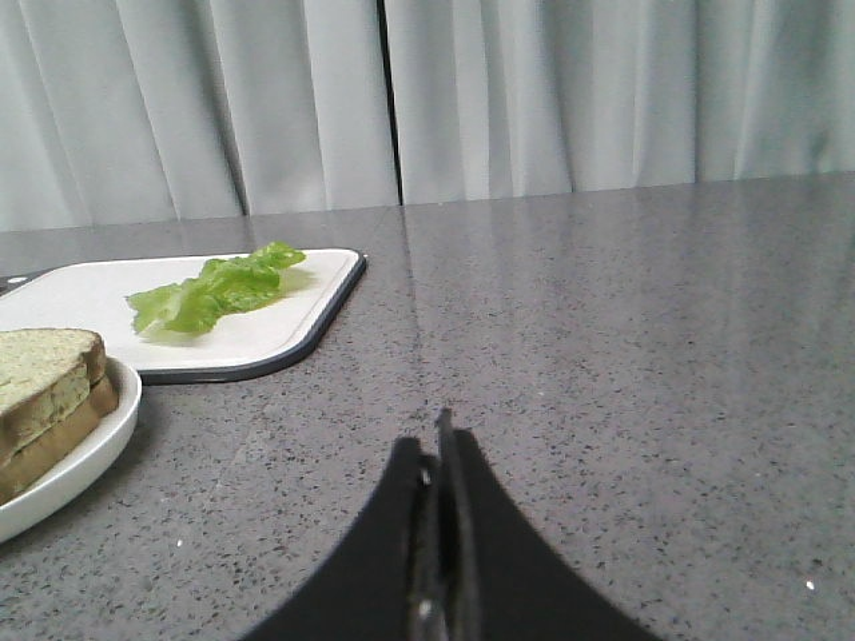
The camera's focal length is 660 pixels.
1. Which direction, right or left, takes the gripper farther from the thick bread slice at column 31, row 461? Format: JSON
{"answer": "right"}
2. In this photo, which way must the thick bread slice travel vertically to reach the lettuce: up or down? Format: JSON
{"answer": "up"}
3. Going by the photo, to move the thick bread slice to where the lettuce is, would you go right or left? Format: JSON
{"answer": "right"}
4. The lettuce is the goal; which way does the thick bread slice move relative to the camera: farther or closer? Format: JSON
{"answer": "farther"}
